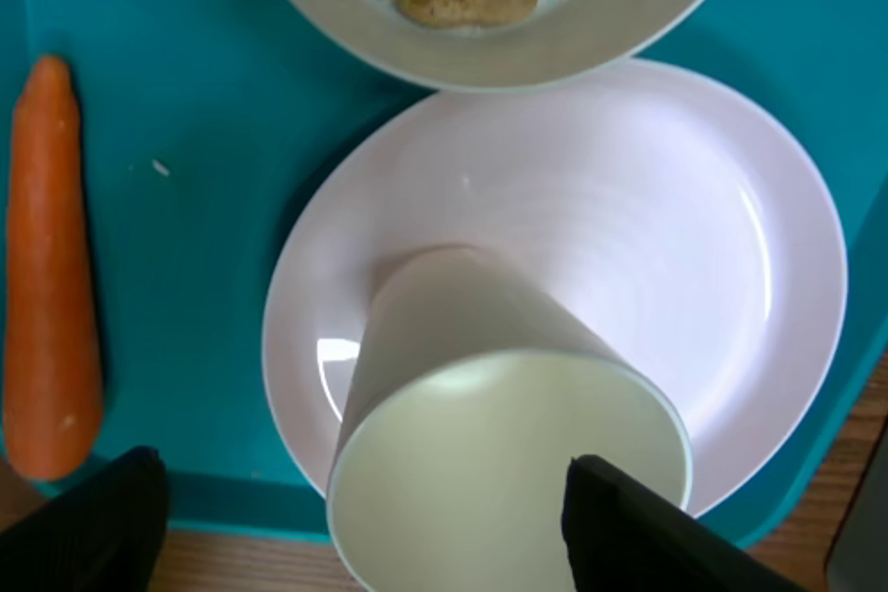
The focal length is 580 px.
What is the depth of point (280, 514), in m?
0.234
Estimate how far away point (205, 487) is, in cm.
23.3
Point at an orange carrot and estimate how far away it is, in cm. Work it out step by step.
Pixel: (47, 271)
Endpoints: (53, 56), (53, 482)
Size in the image = 482 - 56 = 426 px
Physical size: about 14.1 cm
Depth = focal length * physical size / size in the image = 580 * 14.1 / 426 = 19.2 cm
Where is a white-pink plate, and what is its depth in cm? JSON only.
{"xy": [651, 218], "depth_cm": 18.5}
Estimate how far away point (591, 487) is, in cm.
8.5
